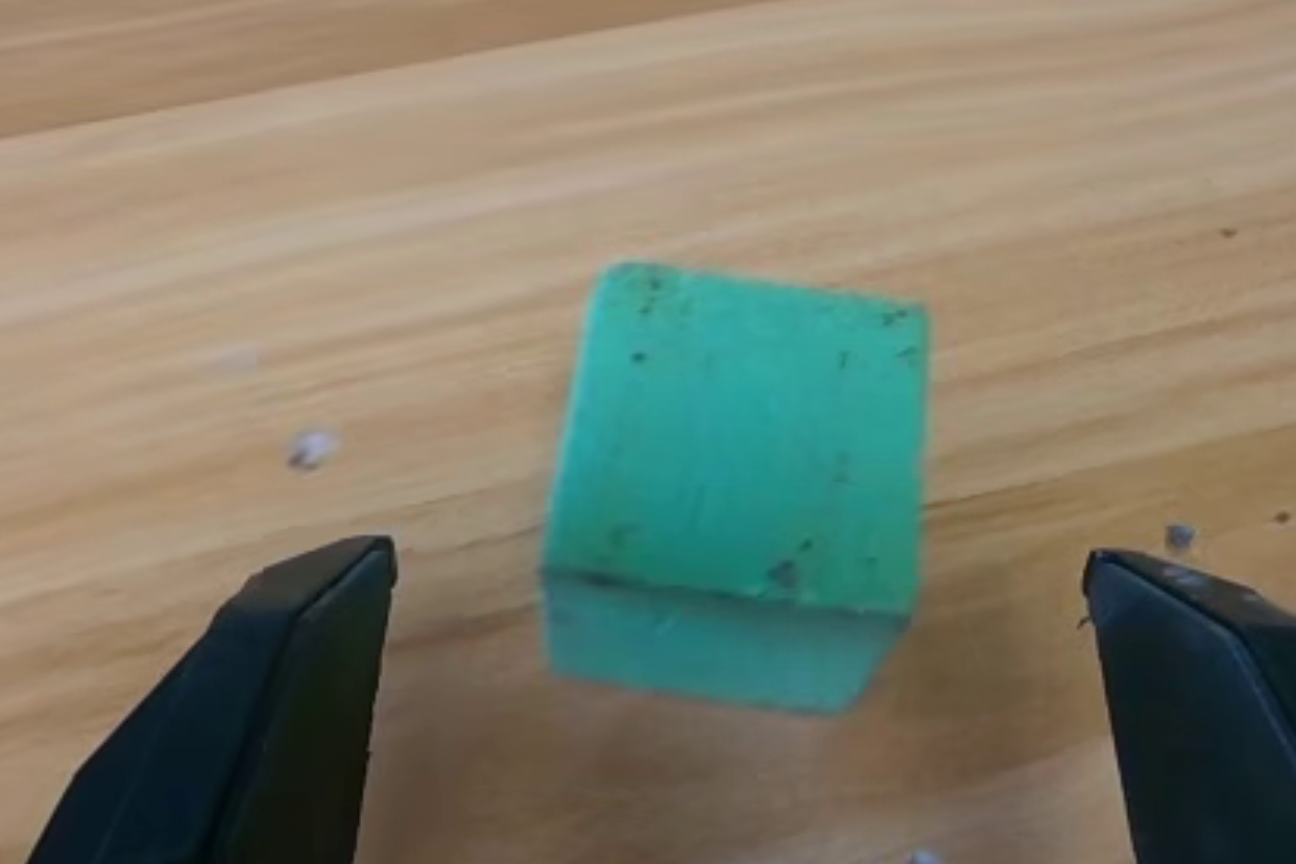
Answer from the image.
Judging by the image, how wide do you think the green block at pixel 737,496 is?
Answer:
The width of the green block at pixel 737,496 is 3.7 cm.
